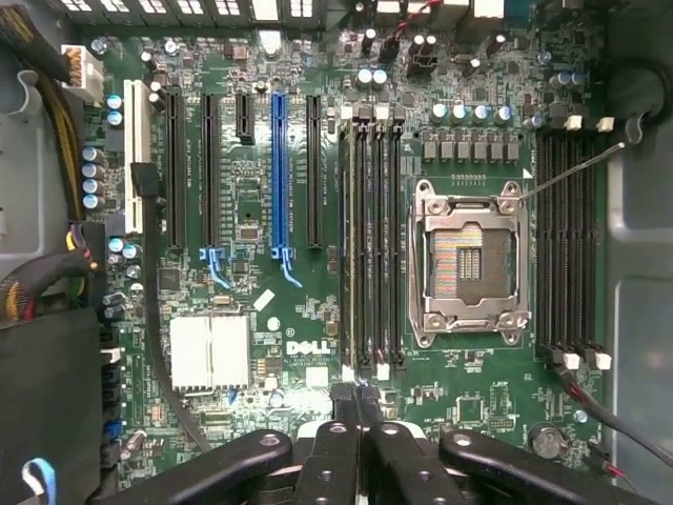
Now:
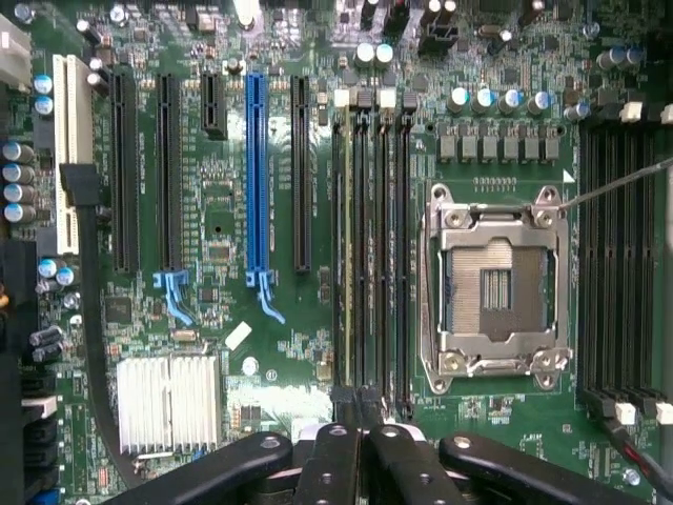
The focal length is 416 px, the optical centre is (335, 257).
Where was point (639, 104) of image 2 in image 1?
[580, 117]
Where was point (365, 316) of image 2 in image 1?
[365, 284]
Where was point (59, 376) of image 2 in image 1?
[122, 331]
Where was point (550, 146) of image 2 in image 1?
[512, 149]
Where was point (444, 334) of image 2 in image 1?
[428, 298]
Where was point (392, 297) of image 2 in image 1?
[386, 269]
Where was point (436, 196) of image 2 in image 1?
[422, 189]
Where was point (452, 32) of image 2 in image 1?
[433, 60]
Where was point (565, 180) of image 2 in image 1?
[524, 176]
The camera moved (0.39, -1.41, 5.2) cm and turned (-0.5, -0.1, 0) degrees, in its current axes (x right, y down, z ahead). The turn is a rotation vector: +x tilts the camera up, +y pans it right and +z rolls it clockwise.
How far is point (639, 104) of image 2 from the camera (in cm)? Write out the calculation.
In image 1: (580, 117)
Lens distortion: small
With the camera's turn undone = (580, 117) rotated by (0.5, 0.1, 0) degrees = (582, 113)
Parallax in x = 582 − 639 = -57 px
Pixels from centre = 582 − 335 = 247 px
Depth = (focal length × move right − pixels from centre × move ahead) ÷ parallax = (416 × 0.39 − 247 × 5.2) ÷ (-57) = (162.24 − 1284.4) ÷ (-57) = -1122.16 ÷ (-57) = 19.7 cm
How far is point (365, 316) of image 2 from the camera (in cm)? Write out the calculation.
In image 1: (365, 284)
Lens distortion: small
With the camera's turn undone = (365, 284) rotated by (0.5, 0.1, 0) degrees = (366, 280)
Parallax in y = 280 − 316 = -36 px
Pixels from centre = 280 − 257 = 23 px
Depth = (focal length × move down − pixels from centre × move ahead) ÷ parallax = (416 × (-1.41) − 23 × 5.2) ÷ (-36) = (-586.56 − 119.6) ÷ (-36) = -706.16 ÷ (-36) = 19.6 cm
